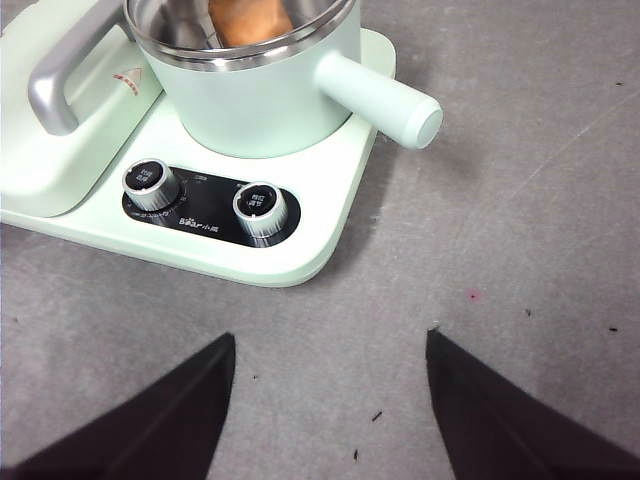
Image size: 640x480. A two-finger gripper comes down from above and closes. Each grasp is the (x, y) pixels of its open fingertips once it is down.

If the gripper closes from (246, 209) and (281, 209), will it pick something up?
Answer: No

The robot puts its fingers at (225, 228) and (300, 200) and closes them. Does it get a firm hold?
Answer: Yes

